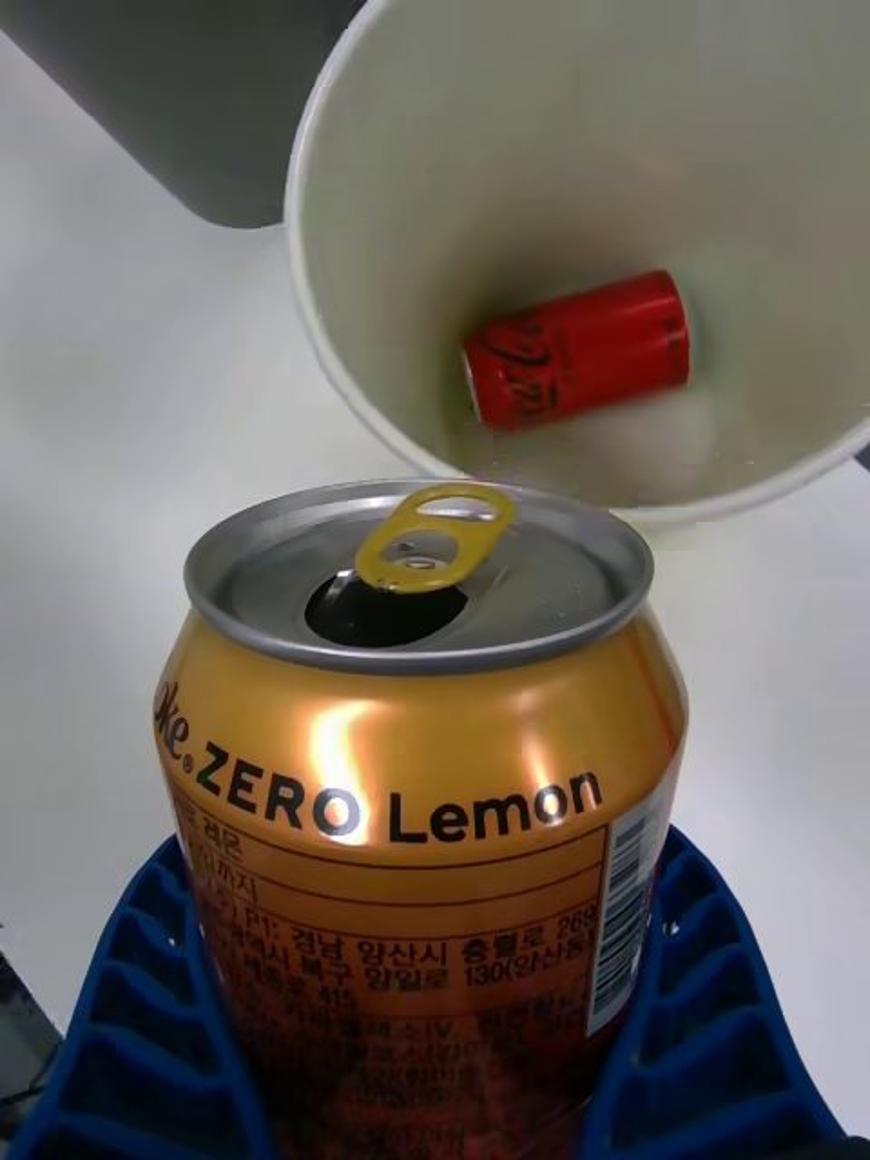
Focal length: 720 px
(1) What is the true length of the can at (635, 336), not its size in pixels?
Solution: I'd guess 4.4in.
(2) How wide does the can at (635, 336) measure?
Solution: It measures about 2.4in.
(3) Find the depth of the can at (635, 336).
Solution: 14.3in.
